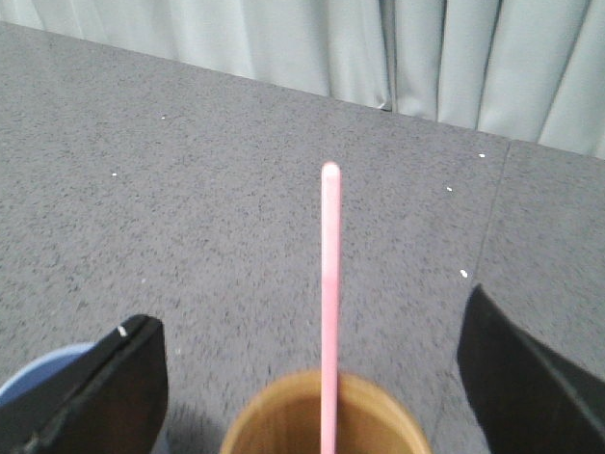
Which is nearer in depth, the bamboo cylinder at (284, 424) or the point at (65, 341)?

The bamboo cylinder at (284, 424)

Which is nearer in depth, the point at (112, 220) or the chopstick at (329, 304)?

The chopstick at (329, 304)

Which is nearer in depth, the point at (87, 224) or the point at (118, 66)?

The point at (87, 224)

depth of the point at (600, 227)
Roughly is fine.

463 millimeters

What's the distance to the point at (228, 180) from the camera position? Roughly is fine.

513 millimeters

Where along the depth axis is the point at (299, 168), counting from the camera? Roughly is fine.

529 millimeters

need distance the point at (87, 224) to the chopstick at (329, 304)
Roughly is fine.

349 millimeters

